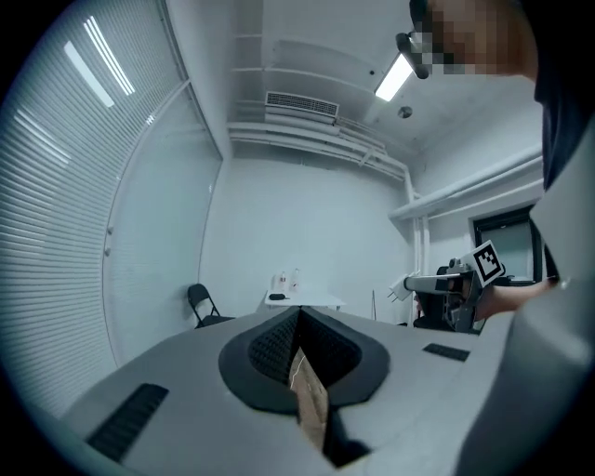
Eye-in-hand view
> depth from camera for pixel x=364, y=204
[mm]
~2250 millimetres.
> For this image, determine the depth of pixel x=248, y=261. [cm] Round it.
~177 centimetres.
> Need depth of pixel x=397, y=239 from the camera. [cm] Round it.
~229 centimetres.
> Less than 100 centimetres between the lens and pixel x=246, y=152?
No.
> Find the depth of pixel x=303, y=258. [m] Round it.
~1.91 metres.
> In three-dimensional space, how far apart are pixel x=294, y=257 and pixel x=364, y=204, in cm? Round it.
~150 centimetres.
